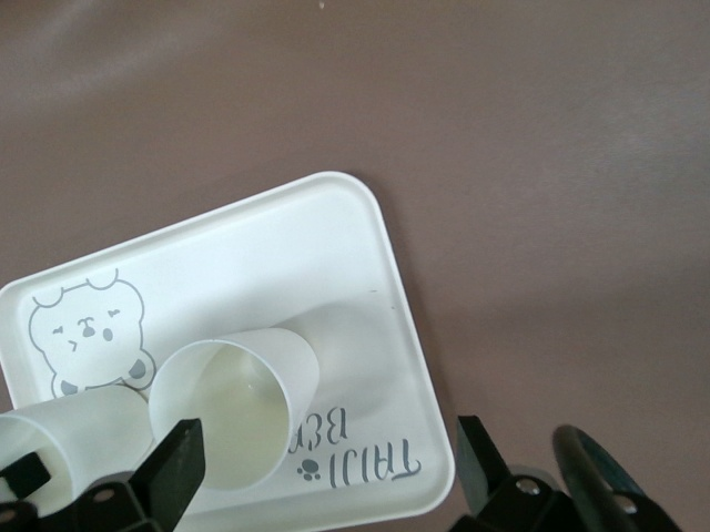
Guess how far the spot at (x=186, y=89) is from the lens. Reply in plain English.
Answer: Measured from the camera, the spot at (x=186, y=89) is 293 millimeters away.
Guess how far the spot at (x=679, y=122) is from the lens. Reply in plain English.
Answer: Measured from the camera, the spot at (x=679, y=122) is 237 millimeters away.
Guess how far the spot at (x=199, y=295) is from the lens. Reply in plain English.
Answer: Measured from the camera, the spot at (x=199, y=295) is 298 millimeters away.
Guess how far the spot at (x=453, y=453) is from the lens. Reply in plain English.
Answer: Measured from the camera, the spot at (x=453, y=453) is 268 millimeters away.
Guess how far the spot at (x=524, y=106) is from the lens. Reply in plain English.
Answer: Measured from the camera, the spot at (x=524, y=106) is 253 millimeters away.
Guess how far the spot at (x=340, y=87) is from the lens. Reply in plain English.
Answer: Measured from the camera, the spot at (x=340, y=87) is 273 millimeters away.
